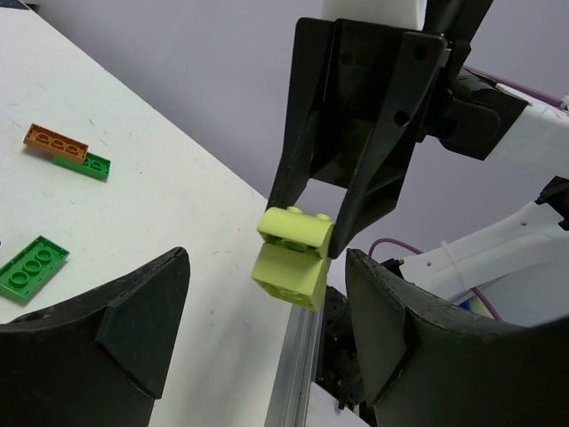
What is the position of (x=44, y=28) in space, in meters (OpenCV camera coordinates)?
(-0.408, -0.329, 0.605)

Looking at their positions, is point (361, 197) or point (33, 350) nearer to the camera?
point (33, 350)

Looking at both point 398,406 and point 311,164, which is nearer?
point 398,406

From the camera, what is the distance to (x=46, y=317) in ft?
0.244

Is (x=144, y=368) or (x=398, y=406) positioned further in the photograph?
(x=144, y=368)

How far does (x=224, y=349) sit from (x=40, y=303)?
19.1 centimetres

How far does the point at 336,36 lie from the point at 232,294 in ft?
1.151

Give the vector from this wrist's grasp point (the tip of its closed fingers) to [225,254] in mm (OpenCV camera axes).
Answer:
(-71, 39, 363)

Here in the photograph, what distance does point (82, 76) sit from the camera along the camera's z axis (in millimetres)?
584

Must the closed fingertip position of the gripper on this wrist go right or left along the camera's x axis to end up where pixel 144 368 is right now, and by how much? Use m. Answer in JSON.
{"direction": "left", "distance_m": 0.034}

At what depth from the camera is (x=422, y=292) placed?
95mm

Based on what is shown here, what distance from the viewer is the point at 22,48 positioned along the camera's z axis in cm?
53.0

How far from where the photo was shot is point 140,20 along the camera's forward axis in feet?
2.161

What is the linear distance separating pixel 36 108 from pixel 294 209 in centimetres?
46.2

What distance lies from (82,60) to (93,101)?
123 millimetres

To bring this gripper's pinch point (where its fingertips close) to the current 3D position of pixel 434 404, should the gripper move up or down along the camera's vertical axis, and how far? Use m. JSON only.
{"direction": "down", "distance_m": 0.019}

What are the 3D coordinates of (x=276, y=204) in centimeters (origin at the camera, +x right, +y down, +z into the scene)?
(0.0, -0.7, 18.7)

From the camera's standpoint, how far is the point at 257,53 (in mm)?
649

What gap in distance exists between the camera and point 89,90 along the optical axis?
1.868 feet

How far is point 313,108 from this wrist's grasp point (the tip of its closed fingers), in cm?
9.8

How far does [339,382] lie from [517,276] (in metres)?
0.594

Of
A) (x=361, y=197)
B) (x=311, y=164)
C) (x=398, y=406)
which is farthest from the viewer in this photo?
(x=311, y=164)

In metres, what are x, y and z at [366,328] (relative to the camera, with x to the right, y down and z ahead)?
(0.028, 0.036, 0.111)

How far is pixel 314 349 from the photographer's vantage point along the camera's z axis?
0.486m

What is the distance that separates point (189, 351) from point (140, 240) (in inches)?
5.87

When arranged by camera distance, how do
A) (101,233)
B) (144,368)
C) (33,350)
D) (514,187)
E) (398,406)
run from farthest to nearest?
1. (514,187)
2. (101,233)
3. (144,368)
4. (398,406)
5. (33,350)

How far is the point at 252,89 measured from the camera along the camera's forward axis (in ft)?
2.223
